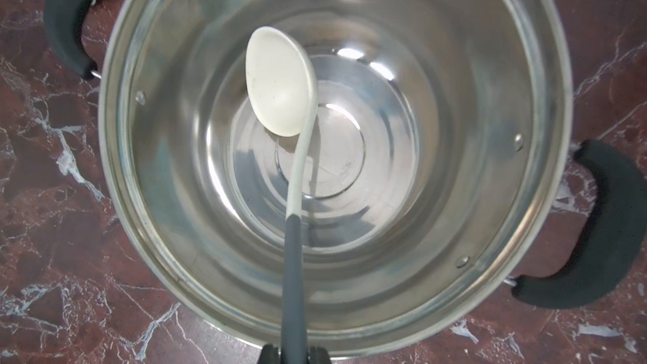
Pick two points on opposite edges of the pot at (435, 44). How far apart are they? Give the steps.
Actual size ≈ 25.1 cm
Opposite edges: (102, 159), (565, 159)
Size in the image = 565 − 102 = 463 px
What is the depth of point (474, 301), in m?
0.141
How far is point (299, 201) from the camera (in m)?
0.135
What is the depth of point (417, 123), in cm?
25.4
